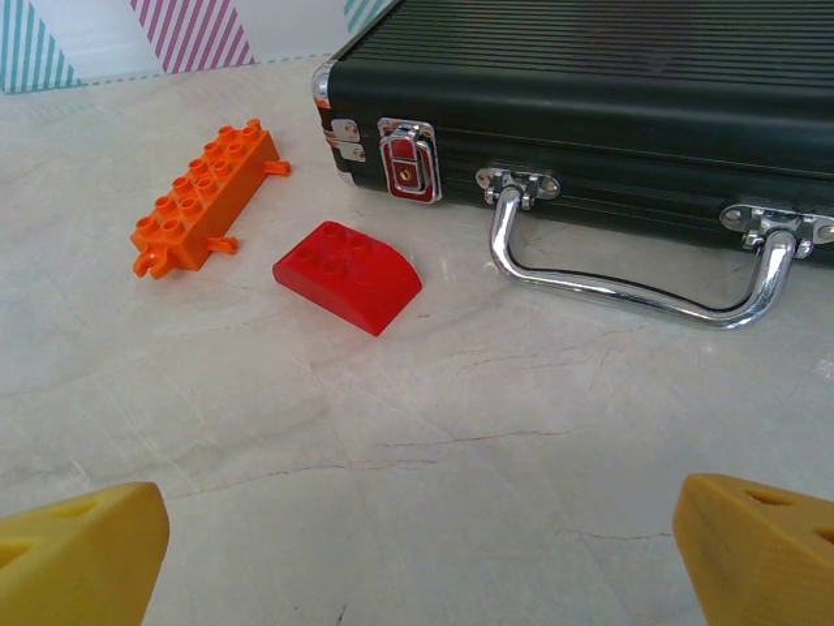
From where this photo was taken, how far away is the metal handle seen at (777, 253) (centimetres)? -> 17.3 centimetres.
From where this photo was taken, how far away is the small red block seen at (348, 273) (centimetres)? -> 21.3 centimetres.
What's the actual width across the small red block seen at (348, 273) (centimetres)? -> 3.5 centimetres.
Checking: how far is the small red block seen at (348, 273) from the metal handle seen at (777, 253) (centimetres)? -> 15.6 centimetres.
